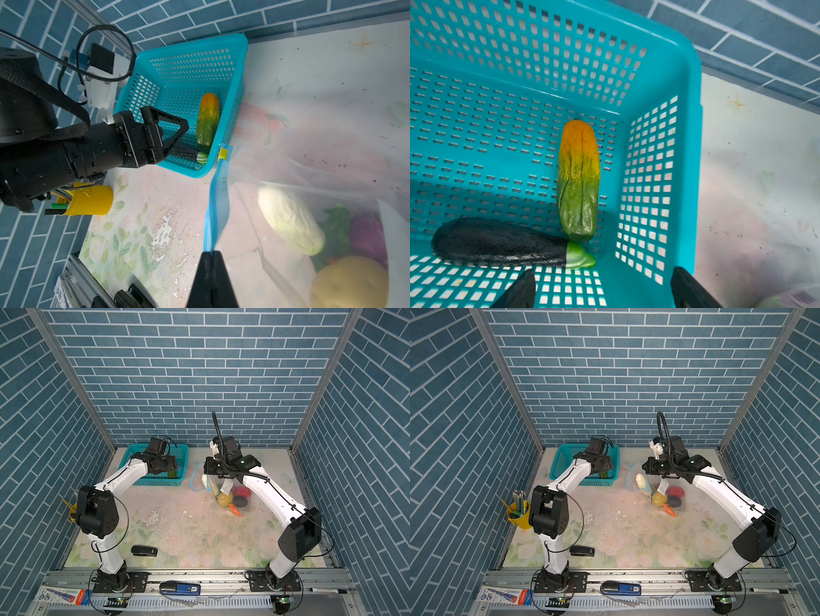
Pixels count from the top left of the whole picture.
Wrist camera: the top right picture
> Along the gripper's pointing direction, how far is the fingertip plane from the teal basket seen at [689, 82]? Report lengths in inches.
5 inches.
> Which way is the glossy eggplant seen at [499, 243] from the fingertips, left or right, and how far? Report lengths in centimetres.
10 centimetres to the left.
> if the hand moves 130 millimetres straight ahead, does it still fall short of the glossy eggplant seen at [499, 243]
Nope.
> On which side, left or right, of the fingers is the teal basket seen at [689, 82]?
Right.
